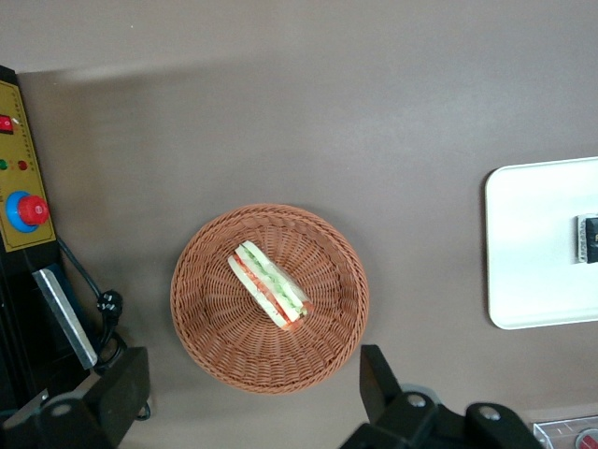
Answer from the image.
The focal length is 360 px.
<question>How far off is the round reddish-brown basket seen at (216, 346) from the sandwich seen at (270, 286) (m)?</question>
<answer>0.164 m</answer>
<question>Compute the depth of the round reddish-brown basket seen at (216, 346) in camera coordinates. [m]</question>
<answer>0.574 m</answer>
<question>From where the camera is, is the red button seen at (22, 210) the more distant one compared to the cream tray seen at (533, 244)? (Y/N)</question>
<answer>N</answer>
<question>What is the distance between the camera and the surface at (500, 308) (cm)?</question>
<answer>59.0 cm</answer>
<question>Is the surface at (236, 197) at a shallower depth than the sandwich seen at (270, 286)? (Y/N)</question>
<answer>N</answer>
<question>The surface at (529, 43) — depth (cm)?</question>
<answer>53.6 cm</answer>
